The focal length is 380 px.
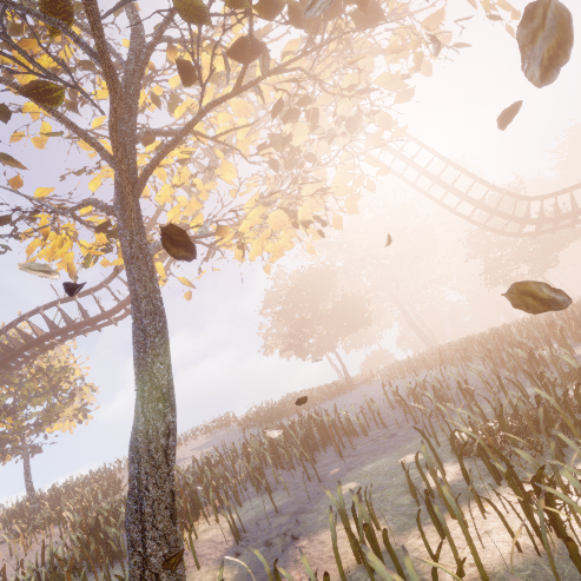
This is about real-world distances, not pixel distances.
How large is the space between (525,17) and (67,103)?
9.18 m

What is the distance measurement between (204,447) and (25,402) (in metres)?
13.4

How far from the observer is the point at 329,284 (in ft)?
124

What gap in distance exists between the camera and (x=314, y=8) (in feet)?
7.51

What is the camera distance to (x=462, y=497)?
6231 millimetres

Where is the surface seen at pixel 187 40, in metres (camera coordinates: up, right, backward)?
(4.37, -1.81, -6.40)

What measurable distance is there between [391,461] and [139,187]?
818cm

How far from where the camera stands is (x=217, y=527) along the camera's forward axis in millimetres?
9544

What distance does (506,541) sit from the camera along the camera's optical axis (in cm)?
476

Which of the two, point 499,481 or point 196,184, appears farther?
point 196,184

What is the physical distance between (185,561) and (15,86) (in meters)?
9.21

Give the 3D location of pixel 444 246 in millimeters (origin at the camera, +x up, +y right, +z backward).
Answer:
(6190, 21425, -54280)

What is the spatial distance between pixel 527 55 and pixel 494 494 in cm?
627

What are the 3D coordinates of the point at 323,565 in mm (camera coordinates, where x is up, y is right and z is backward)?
(-4128, 472, -5812)

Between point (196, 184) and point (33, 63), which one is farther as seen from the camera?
point (196, 184)

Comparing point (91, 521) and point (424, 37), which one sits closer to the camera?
point (424, 37)

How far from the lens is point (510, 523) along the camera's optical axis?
5076 millimetres

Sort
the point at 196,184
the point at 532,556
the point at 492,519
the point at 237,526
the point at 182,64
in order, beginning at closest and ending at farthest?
the point at 182,64, the point at 532,556, the point at 492,519, the point at 237,526, the point at 196,184

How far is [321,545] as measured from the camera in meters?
6.48

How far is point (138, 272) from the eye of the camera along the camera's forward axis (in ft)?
14.8

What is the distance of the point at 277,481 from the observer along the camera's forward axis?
36.9 feet

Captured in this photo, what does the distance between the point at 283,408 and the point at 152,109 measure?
2468cm

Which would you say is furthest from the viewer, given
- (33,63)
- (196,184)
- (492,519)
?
(196,184)
